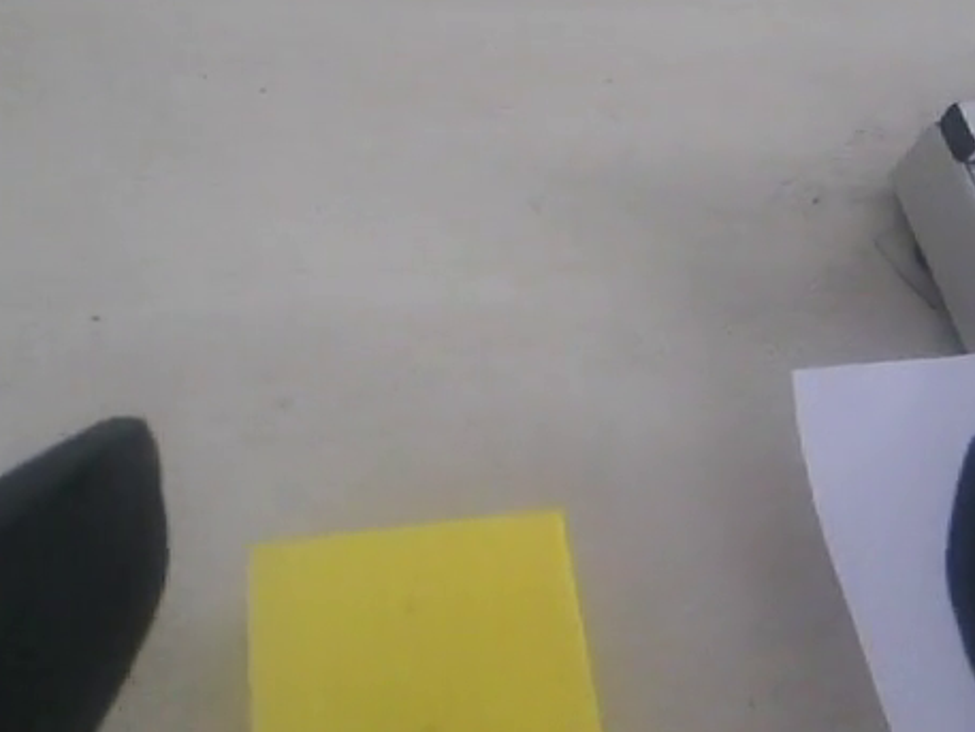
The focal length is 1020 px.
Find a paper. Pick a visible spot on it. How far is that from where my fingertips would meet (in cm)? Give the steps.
Where the fingertips would meet: pixel (565, 503), depth ≈ 12.1 cm
Paper: pixel (423, 677), depth ≈ 18.9 cm
Forward = object depth - fingertip depth = 18.9 - 12.1 = 6.8 cm
Right of the fingertips ≈ -2.6 cm
Down from the fingertips ≈ 4.7 cm
Straight-line distance = sqrt(forward^2 + right^2 + down^2) = sqrt(6.8^2 + (-2.6)^2 + 4.7^2) = 8.7 cm
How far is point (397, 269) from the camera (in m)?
0.303
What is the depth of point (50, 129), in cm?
30.7
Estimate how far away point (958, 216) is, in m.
0.316
